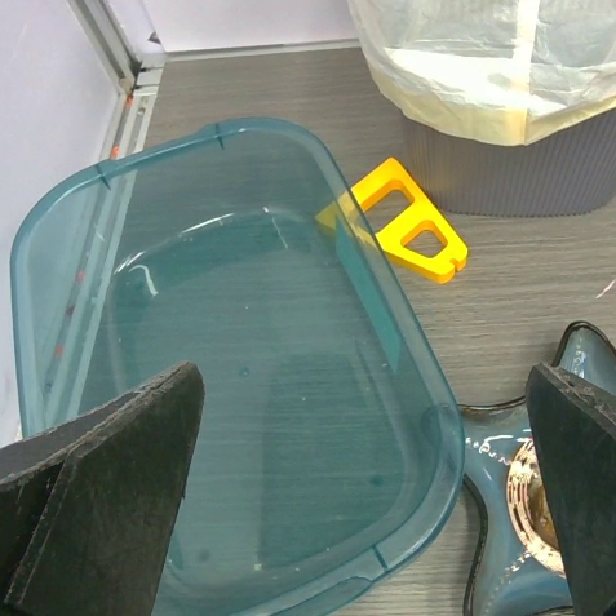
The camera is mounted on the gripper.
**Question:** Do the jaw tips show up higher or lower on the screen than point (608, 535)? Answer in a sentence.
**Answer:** The jaw tips are higher in the 2D image.

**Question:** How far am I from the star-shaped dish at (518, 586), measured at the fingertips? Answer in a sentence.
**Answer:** The fingertips are 25.6 cm from the star-shaped dish.

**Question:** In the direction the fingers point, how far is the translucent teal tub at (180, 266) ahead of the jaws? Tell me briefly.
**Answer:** Approximately 26.5 cm.

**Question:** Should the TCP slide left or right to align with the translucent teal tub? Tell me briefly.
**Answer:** Left for the translucent teal tub.

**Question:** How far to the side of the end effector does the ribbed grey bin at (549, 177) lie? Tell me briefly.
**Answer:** Just about 13.7 cm to the right.

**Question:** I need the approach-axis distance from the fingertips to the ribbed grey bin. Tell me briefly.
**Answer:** Around 28.4 cm to go.

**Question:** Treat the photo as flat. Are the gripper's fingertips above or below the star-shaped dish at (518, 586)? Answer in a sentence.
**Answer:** In the photo, the gripper's fingertips are above the star-shaped dish at (518, 586).

